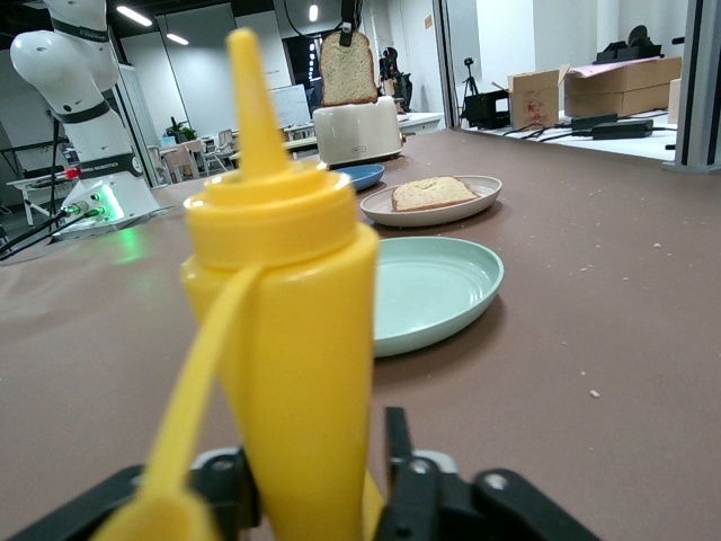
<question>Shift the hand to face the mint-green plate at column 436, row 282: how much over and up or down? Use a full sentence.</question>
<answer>To line the gripper up with the mint-green plate, it should move 7.7 centimetres to the right and 2.6 centimetres up.</answer>
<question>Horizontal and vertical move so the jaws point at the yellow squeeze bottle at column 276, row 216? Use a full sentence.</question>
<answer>For a straight-on approach to the yellow squeeze bottle, shift the end effector 0.5 centimetres to the left and 7.9 centimetres up.</answer>
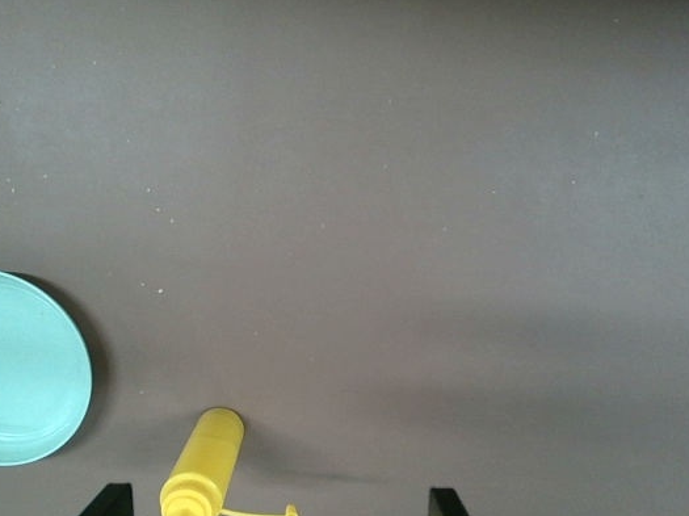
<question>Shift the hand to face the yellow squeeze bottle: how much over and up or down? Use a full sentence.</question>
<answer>To line the gripper up with the yellow squeeze bottle, it should move 8.3 centimetres to the left and 10.3 centimetres down.</answer>
